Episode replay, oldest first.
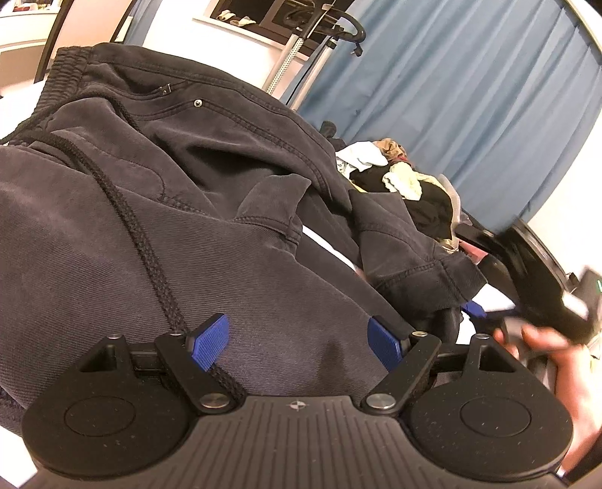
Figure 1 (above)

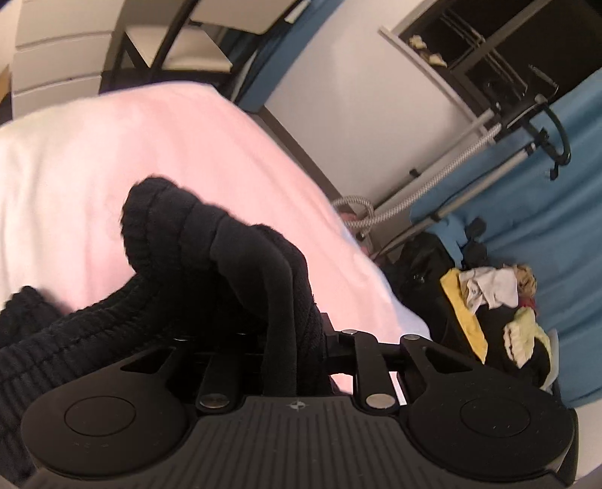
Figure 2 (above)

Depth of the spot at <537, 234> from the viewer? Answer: 888 mm
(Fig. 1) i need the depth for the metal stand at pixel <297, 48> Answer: 878 mm
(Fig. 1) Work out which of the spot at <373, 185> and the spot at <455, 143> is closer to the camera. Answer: the spot at <373, 185>
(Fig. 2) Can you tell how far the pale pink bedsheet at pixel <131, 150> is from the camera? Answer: 193 mm
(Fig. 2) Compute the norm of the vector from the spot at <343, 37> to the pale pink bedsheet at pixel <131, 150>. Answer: 1321 mm
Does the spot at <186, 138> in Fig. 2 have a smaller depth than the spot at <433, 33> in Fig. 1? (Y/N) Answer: Y
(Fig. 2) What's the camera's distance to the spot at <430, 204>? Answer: 902 mm
